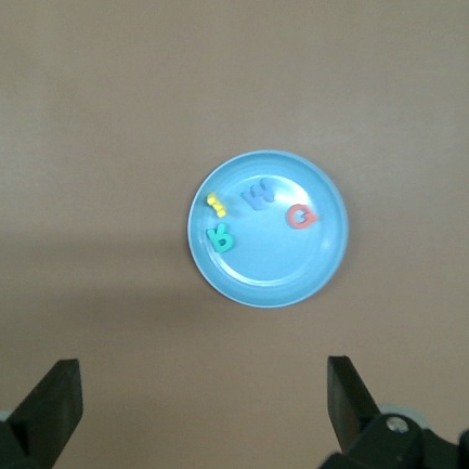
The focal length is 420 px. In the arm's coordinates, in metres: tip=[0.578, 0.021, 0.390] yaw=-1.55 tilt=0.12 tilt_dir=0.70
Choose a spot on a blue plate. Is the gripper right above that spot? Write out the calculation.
Blue plate: at (275, 269)
Going straight down, the gripper lands at: (243, 248)
Gap right in the picture ≈ 0.041 m
Gap up in the picture ≈ -0.027 m
Picture right, in the arm's axes = (cos(yaw), sin(yaw)) = (cos(-1.55), sin(-1.55)) = (0.021, -1.000)
Picture up, in the arm's axes = (-sin(yaw), cos(yaw)) = (1.000, 0.021)
Move = gap right × picture right + gap up × picture up = 0.041 × (0.021, -1.000) + (-0.027) × (1.000, 0.021) = (-0.026, -0.042) m
New position = tip + move = (0.578, 0.021) + (-0.026, -0.042) = (0.552, -0.021) m
Length of the move = √((-0.026)² + (-0.042)²) = 0.049 m
Lined up (within 0.02 m)? 0.049 ≥ 0.02, so no
